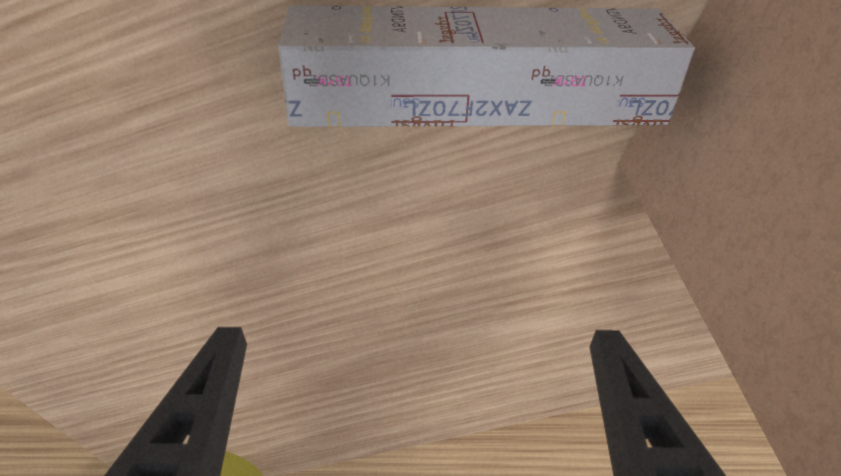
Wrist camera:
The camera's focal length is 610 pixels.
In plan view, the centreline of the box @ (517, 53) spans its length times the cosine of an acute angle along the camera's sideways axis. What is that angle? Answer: 2°
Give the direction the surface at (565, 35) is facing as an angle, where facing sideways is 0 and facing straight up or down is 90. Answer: 0°
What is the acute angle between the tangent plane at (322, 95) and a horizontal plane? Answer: 0°
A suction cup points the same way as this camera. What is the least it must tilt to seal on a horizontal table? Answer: 42°
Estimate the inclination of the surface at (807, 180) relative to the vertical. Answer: 0°
